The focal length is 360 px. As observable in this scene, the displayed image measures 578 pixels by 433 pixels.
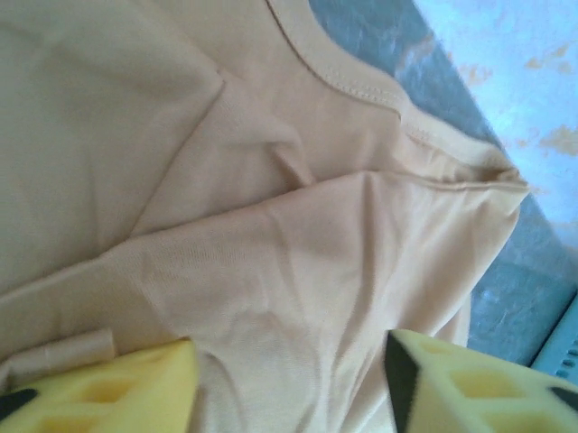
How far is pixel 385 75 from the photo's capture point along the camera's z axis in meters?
0.131

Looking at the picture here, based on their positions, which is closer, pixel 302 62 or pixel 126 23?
pixel 126 23

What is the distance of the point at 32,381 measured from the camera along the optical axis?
0.229 ft

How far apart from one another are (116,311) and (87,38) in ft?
0.193

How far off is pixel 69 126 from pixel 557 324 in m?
0.430

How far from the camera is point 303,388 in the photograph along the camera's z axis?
11.1 centimetres

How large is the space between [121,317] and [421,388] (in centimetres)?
6.6

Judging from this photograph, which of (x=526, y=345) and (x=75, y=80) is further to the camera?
(x=526, y=345)

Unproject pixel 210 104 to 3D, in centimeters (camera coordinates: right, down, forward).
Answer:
(-1.9, -2.9, 9.1)

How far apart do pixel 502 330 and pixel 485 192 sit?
136mm

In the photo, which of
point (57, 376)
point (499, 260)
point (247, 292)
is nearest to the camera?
point (57, 376)

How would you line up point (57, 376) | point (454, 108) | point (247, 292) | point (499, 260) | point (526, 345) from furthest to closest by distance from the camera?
1. point (526, 345)
2. point (499, 260)
3. point (454, 108)
4. point (247, 292)
5. point (57, 376)

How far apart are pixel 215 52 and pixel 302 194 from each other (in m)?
0.045

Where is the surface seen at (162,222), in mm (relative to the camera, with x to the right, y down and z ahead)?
(-30, 1, 88)

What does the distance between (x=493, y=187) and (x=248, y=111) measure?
0.138m

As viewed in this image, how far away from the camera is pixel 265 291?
101 mm

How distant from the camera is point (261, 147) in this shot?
102mm

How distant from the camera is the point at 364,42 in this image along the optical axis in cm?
12.3

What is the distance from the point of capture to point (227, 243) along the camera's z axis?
95mm

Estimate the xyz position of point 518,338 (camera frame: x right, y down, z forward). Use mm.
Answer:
(185, 96, 277)

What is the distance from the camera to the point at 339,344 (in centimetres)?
11.9

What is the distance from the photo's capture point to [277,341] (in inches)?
4.05

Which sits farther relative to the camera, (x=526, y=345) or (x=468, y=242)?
(x=526, y=345)
